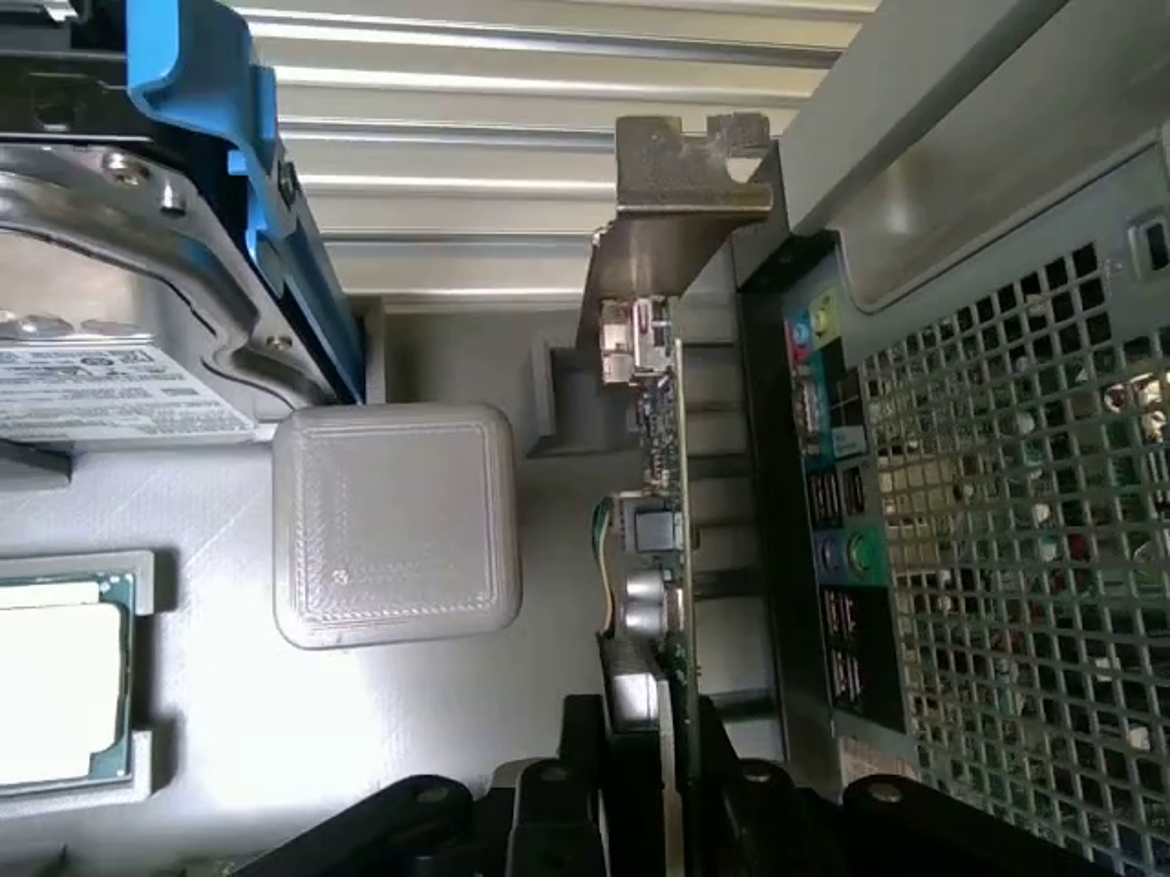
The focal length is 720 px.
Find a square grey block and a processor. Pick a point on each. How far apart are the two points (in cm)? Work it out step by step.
Square grey block: at (393, 521), depth ≈ 8.6 cm
Processor: at (55, 678), depth ≈ 18.7 cm
Offset across the image ≈ 12.7 cm
Depth offset = 18.7 - 8.6 = 10.1 cm
Distance = sqrt(offset across the image^2 + depth offset^2) = sqrt(12.7^2 + 10.1^2) = 16.2 cm
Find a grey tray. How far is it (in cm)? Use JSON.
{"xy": [459, 733], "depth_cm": 21.3}
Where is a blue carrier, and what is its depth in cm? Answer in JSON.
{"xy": [191, 77], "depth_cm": 7.7}
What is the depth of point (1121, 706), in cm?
12.1
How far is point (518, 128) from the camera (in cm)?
25.6
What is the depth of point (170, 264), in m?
0.10
